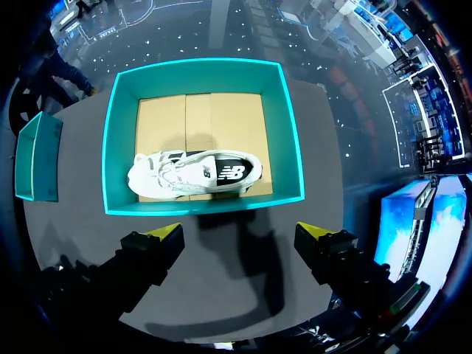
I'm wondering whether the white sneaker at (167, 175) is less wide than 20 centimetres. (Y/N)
Y

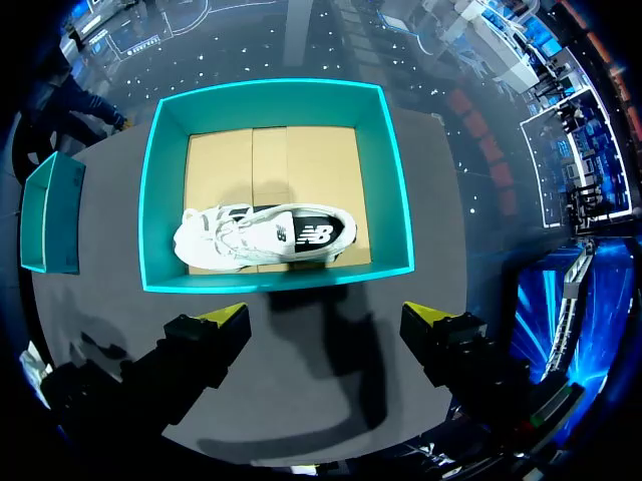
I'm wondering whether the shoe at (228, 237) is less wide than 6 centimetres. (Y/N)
N

